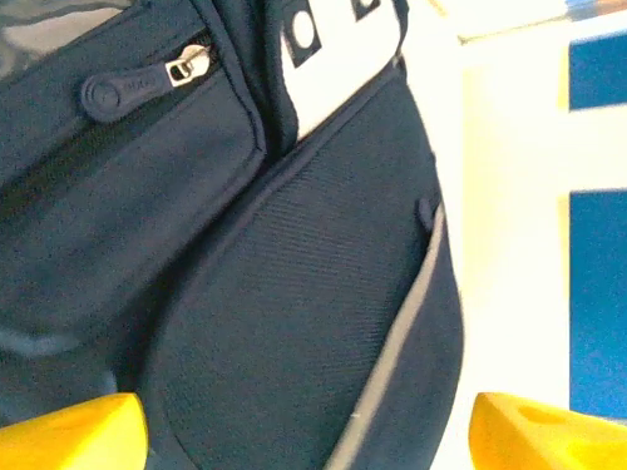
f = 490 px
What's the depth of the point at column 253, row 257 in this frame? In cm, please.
around 18.5 cm
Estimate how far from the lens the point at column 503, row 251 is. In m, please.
around 0.732 m
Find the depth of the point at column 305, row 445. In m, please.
around 0.204 m
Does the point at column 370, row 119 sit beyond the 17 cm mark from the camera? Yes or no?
yes
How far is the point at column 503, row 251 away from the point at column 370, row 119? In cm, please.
around 54.4 cm
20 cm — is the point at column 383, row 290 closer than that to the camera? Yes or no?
no
